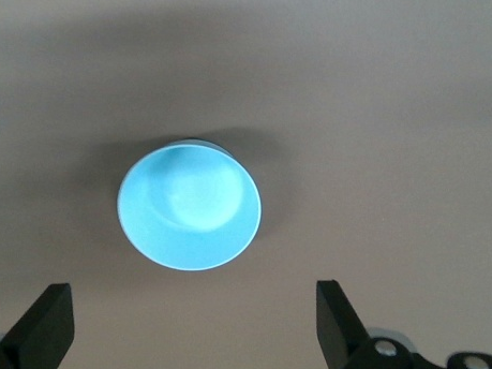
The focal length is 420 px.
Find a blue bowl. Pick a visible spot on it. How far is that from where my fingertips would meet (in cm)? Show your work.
Where the fingertips would meet: at (195, 290), depth: about 16.4 cm
Blue bowl: at (188, 201), depth: about 39.3 cm
Ahead = object depth - fingertip depth = 39.3 - 16.4 = 22.9 cm
Right of the fingertips: about -2.2 cm
Down from the fingertips: about -0.1 cm
Total distance = sqrt(ahead^2 + right^2 + down^2) = sqrt(22.9^2 + (-2.2)^2 + (-0.1)^2) = 23.0 cm
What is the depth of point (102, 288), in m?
0.437
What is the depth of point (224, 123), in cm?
37.3
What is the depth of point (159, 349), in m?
0.464
